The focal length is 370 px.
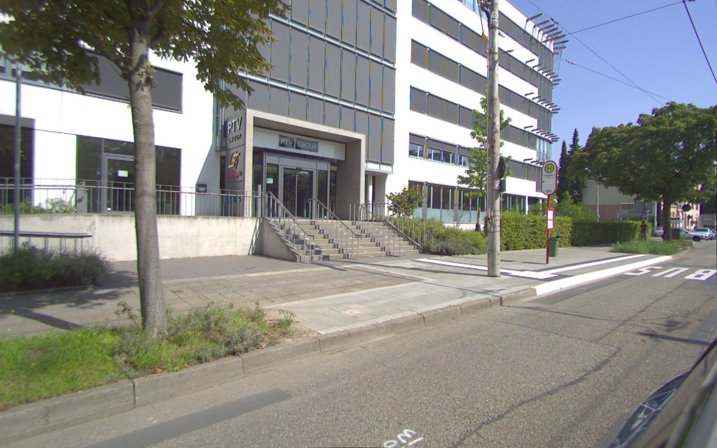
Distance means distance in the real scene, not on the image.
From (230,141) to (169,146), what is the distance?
7.91 ft

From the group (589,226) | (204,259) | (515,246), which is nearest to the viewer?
(204,259)

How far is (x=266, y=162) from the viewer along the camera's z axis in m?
16.5

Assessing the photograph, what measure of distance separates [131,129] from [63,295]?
9974 mm

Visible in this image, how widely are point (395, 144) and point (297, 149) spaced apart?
27.8ft

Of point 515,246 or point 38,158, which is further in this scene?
point 515,246

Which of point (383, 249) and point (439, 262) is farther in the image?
point (383, 249)

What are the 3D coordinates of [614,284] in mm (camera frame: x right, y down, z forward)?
(6610, 1581, 9386)

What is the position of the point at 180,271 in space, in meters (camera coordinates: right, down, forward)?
(-4.19, 1.20, 8.98)

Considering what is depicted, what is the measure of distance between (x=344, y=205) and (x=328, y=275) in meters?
10.7

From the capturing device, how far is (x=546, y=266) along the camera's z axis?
38.8 feet

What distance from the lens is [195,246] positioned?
39.4 feet

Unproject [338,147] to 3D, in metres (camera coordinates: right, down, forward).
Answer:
(-0.79, -3.61, 19.18)

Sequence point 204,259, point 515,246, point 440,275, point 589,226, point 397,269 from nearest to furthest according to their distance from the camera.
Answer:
point 440,275 < point 397,269 < point 204,259 < point 515,246 < point 589,226

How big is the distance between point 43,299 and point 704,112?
2917cm

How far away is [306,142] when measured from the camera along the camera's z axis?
1792 centimetres

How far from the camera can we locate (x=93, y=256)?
403 inches

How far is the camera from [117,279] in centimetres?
769

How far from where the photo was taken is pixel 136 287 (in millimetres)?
7039

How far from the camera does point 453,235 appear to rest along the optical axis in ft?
53.2

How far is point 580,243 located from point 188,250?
23.5m

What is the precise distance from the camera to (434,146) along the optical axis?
2697 centimetres

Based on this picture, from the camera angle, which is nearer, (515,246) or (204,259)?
(204,259)
